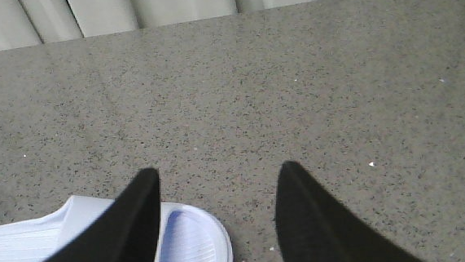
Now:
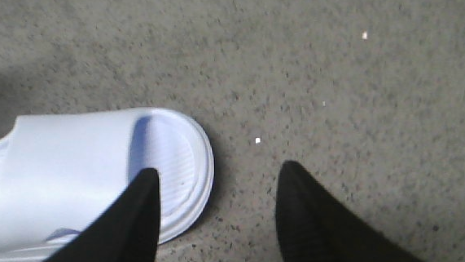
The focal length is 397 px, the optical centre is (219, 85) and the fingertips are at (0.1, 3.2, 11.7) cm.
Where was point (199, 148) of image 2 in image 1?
[221, 246]
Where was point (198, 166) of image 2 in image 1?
out of view
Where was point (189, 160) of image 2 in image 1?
[211, 257]
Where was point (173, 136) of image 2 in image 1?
[199, 233]
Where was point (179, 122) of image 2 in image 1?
[205, 219]
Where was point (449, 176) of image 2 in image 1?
out of view
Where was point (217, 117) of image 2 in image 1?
[238, 221]
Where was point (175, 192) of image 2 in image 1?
out of view
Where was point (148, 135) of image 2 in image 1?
[177, 229]
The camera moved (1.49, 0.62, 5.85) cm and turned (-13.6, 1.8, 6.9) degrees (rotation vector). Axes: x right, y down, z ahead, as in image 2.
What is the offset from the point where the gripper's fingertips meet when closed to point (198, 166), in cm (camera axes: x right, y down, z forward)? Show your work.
Match in image 1: out of view, so can't triangulate
Depth ≈ 24.4 cm
Right of the camera = (x - centre x) · depth / focal length = (198 - 219) · 24.4 / 397 = -1.3 cm
Down from the camera = (y - centre y) · depth / focal length = (166 - 85) · 24.4 / 397 = 5.0 cm
Offset = (right, down, depth) - fingertips = (-1.3, 5.0, 24.4) - (0.1, 3.2, 11.7) = (-1.4, 1.8, 12.7) cm
Between the fingers? no
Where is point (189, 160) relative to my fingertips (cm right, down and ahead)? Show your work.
Match in image 1: (211, 257)
Lens distortion: small
Without the rotation = (211, 257) rotated by (13.6, -1.8, -6.9) degrees = (213, 154)
Disparity in x = 213 - 189 = 24 px
Pixels from centre = 213 - 219 = -6 px
Depth = (focal length · move right - pixels from centre · move ahead) / disparity = (397 · 1.49 - (-6) · 5.85) / 24 = (591.53 - (-35.1)) / 24 = 626.63 / 24 = 26.1 cm
Right of the camera = (x - centre x) · depth / focal length = (189 - 219) · 26.1 / 397 = -2.0 cm
Down from the camera = (y - centre y) · depth / focal length = (160 - 85) · 26.1 / 397 = 4.9 cm
Offset = (right, down, depth) - fingertips = (-2.0, 4.9, 26.1) - (0.1, 3.2, 11.7) = (-2.1, 1.7, 14.4) cm
Between the fingers? no
